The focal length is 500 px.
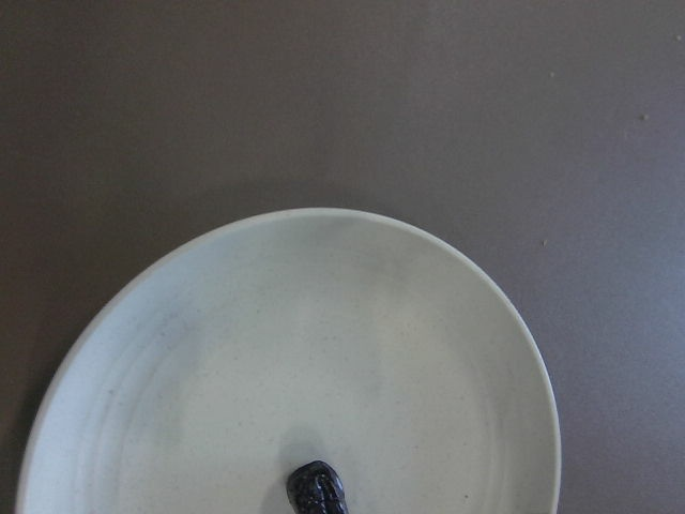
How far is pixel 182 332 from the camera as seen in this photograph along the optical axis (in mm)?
180

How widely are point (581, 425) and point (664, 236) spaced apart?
11.1 centimetres

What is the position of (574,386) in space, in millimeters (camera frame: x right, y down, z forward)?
(114, 62, 245)

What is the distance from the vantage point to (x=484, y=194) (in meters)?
0.232

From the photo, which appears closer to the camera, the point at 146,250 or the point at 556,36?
the point at 146,250

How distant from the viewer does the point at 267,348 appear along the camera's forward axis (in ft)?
0.635

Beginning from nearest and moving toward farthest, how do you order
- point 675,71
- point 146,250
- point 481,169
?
point 146,250 < point 481,169 < point 675,71

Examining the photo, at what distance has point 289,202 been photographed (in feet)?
0.667

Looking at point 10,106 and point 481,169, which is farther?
point 481,169

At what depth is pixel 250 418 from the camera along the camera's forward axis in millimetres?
191

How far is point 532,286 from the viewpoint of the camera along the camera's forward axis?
23.9cm

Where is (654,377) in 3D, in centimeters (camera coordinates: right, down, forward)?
(16.4, 6.2, 26.2)

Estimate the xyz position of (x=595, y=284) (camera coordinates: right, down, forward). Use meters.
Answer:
(0.128, 0.012, 0.251)

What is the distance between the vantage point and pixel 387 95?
218mm

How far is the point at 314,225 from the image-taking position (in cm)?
18.4

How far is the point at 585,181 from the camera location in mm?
251

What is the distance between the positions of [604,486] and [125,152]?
27.0 cm

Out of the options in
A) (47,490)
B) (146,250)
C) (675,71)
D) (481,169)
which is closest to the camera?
(47,490)

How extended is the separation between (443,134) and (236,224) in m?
0.108

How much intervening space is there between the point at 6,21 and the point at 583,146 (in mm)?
253

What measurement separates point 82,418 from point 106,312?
0.123ft

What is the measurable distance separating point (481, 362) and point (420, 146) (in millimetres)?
98

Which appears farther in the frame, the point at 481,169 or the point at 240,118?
the point at 481,169
